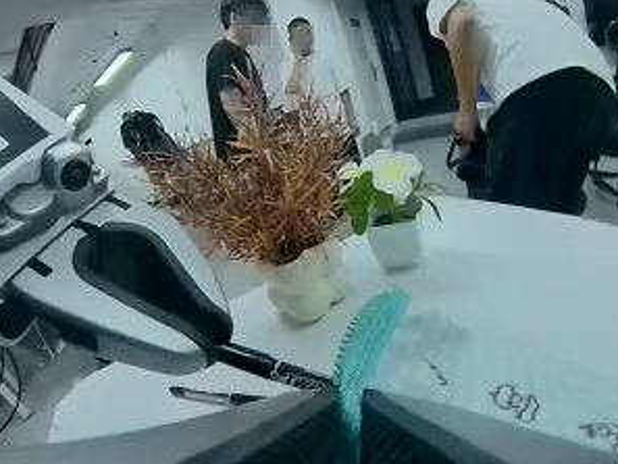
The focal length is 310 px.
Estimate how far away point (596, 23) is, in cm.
292.5
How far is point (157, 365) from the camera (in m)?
0.126
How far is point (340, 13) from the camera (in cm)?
378.2
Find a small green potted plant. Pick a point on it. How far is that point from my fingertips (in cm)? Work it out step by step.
Where the fingertips would meet: pixel (330, 388), depth ≈ 10.7 cm
Small green potted plant: pixel (390, 190), depth ≈ 32.1 cm
Ahead = object depth − fingertip depth = 32.1 − 10.7 = 21.4 cm
Right of the fingertips ≈ 4.9 cm
Down from the fingertips ≈ -10.5 cm
Distance = √(ahead² + right² + down²) = √(21.4² + 4.9² + (-10.5)²) = 24.3 cm
